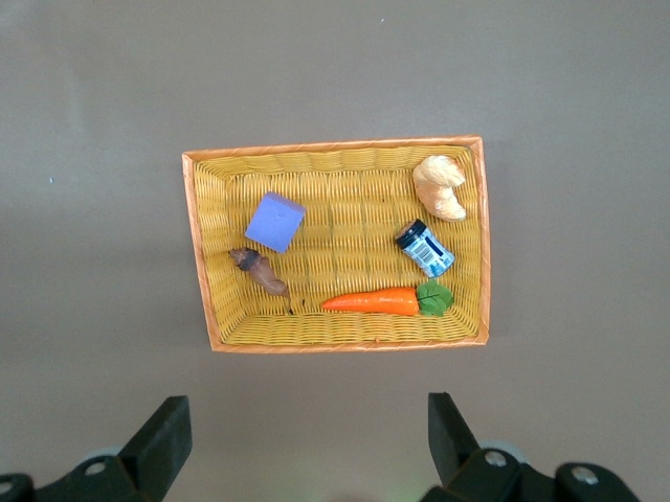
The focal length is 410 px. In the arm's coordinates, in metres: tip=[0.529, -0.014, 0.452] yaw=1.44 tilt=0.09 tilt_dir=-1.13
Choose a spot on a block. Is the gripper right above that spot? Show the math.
Block: pixel (277, 217)
Where the gripper would land: (350, 242)
Offset right in the image: about -0.094 m
Offset up in the image: about 0.044 m
Image right, in the arm's axes = (cos(yaw), sin(yaw)) = (cos(1.44), sin(1.44)) = (0.130, 0.991)
Image up, in the arm's axes = (-sin(yaw), cos(yaw)) = (-0.991, 0.130)
Move = offset right * image right + offset up * image up = -0.094 * (0.130, 0.991) + 0.044 * (-0.991, 0.130) = (-0.056, -0.087) m
Target = tip + move = (0.529, -0.014) + (-0.056, -0.087) = (0.473, -0.101) m
Distance to move = sqrt((-0.056)^2 + (-0.087)^2) = 0.103 m
Lined up (within 0.02 m)? 0.103 >= 0.02, so no
